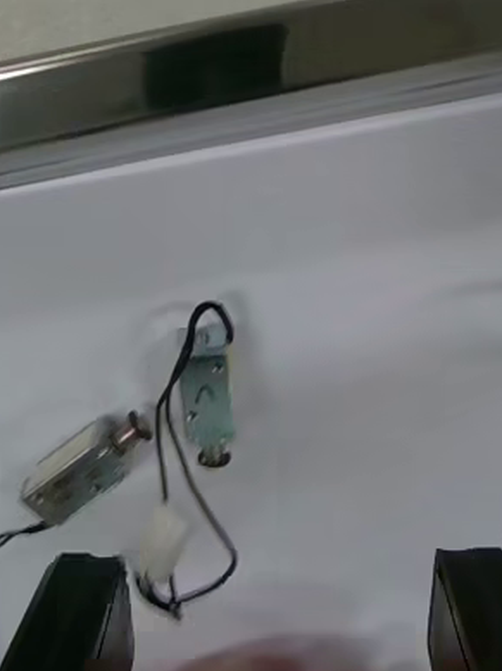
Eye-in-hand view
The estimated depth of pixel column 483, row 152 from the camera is 128 millimeters.
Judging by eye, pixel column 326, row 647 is 177 millimeters from the camera.
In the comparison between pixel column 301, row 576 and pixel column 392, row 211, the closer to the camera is pixel column 392, row 211.
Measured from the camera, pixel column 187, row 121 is 98 millimeters away.
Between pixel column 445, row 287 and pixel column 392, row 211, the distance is 21 millimeters.
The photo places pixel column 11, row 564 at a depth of 160 millimeters.
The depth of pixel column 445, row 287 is 139 millimeters.
